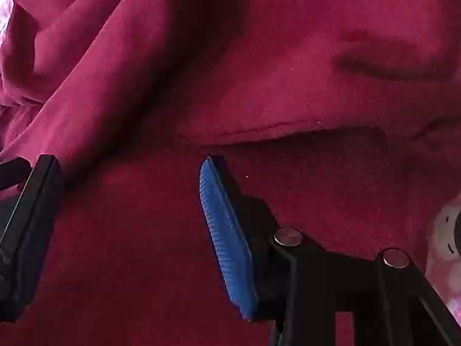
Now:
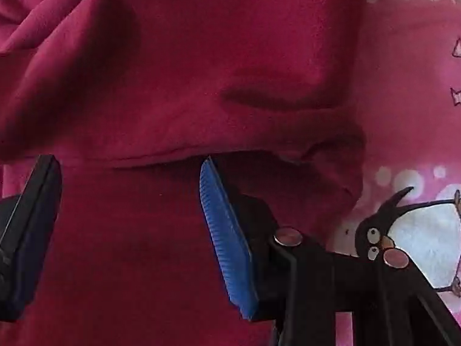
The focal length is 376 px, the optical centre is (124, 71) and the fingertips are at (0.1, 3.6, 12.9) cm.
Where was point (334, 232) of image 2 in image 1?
[434, 220]
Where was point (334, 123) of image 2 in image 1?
[448, 98]
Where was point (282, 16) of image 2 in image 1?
out of view
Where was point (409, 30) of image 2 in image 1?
out of view
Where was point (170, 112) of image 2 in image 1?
[261, 83]
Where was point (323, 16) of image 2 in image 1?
out of view
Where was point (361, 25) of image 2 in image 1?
out of view
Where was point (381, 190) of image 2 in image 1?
out of view
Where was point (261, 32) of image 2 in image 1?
out of view
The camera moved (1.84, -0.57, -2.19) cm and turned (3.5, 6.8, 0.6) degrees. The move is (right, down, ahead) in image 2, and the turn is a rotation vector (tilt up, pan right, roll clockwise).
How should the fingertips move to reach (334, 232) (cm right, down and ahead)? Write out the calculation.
Same point in image 1: (434, 220)
Lens distortion: too large to triangulate
Depth ≈ 12.9 cm
Right of the camera ≈ 8.8 cm
Down from the camera ≈ 6.8 cm
From the fingertips = (right, down, depth) − fingertips = (8.8, 6.8, 12.9) − (0.1, 3.6, 12.9) = (8.7, 3.2, 0.0) cm
Between the fingers? no
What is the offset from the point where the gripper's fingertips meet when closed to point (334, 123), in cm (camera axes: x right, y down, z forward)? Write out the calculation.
Same point in image 1: (448, 98)
Lens distortion: too large to triangulate
Depth ≈ 12.9 cm
Right of the camera ≈ 8.2 cm
Down from the camera ≈ 2.0 cm
From the fingertips = (right, down, depth) − fingertips = (8.2, 2.0, 12.9) − (0.1, 3.6, 12.9) = (8.1, -1.6, 0.0) cm
Between the fingers? no
